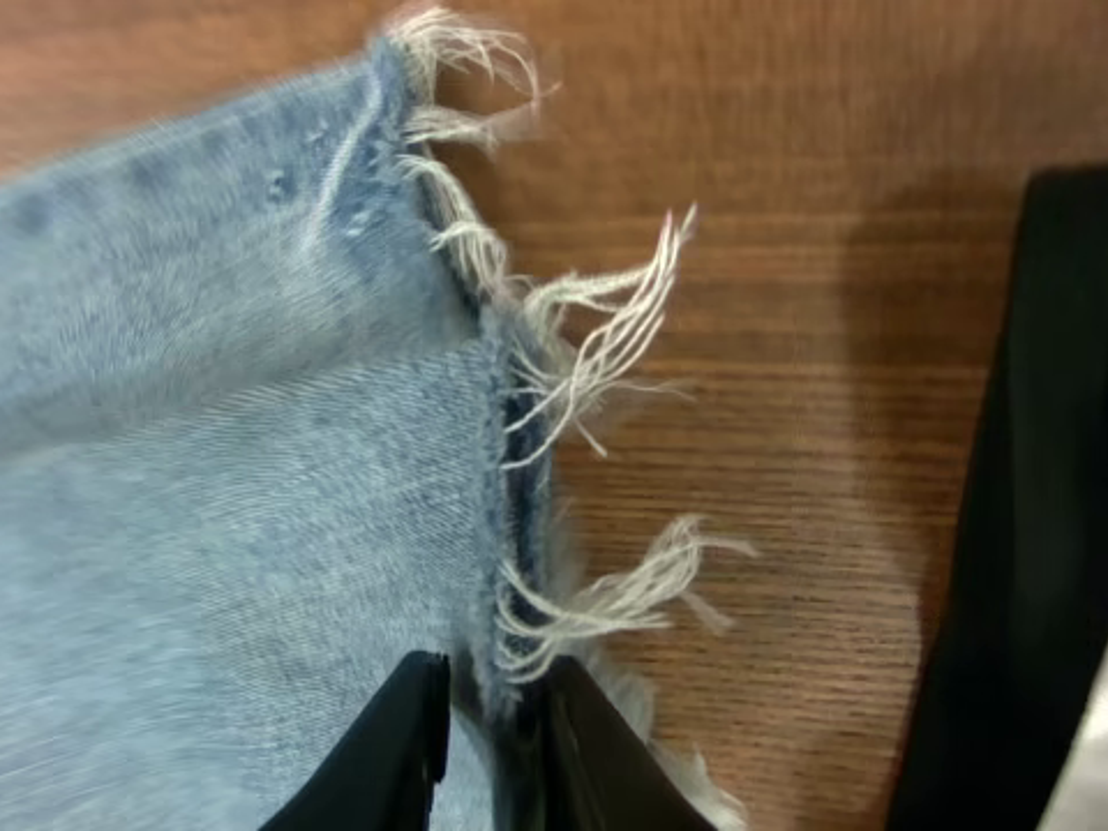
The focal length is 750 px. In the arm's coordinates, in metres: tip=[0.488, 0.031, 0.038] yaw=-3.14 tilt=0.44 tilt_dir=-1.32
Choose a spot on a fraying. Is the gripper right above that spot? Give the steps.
Fraying: at (617, 603)
Going straight down, the gripper lands at: (513, 611)
Offset right in the image: about 0.019 m
Offset up in the image: about 0.000 m
Image right, in the arm's axes = (cos(yaw), sin(yaw)) = (cos(-3.14), sin(-3.14)) = (-1.000, -0.002)
Image up, in the arm's axes = (-sin(yaw), cos(yaw)) = (0.002, -1.000)
Move = offset right * image right + offset up * image up = 0.019 * (-1.000, -0.002) + 0.000 * (0.002, -1.000) = (-0.019, 0.000) m
New position = tip + move = (0.488, 0.031) + (-0.019, 0.000) = (0.469, 0.031) m
Distance to move = sqrt((-0.019)^2 + 0.000^2) = 0.019 m
Lined up (within 0.02 m)? 0.019 < 0.02, so yes
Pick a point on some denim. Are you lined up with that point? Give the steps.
Denim: at (139, 497)
Going straight down, the gripper lands at: (513, 611)
Offset right in the image: about -0.074 m
Offset up in the image: about 0.018 m
Image right, in the arm's axes = (cos(yaw), sin(yaw)) = (cos(-3.14), sin(-3.14)) = (-1.000, -0.002)
Image up, in the arm's axes = (-sin(yaw), cos(yaw)) = (0.002, -1.000)
Move = offset right * image right + offset up * image up = -0.074 * (-1.000, -0.002) + 0.018 * (0.002, -1.000) = (0.074, -0.018) m
New position = tip + move = (0.488, 0.031) + (0.074, -0.018) = (0.562, 0.013) m
Distance to move = sqrt(0.074^2 + (-0.018)^2) = 0.076 m
Lined up (within 0.02 m)? 0.076 >= 0.02, so no
